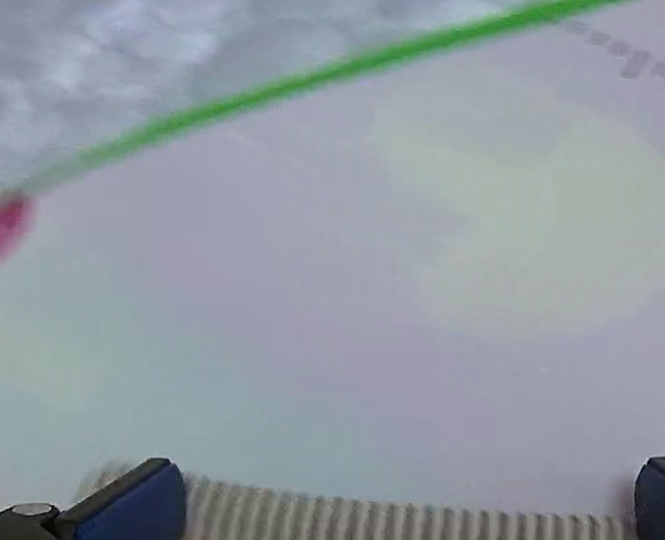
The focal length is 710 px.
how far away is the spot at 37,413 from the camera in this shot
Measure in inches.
About 6.7 inches.
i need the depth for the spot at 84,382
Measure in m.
About 0.175 meters.
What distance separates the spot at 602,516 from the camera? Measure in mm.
About 130 millimeters.
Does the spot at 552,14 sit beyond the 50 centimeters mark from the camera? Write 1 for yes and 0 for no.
0
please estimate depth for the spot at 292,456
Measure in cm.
About 15.6 centimeters.
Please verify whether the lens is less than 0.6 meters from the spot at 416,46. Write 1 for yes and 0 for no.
1
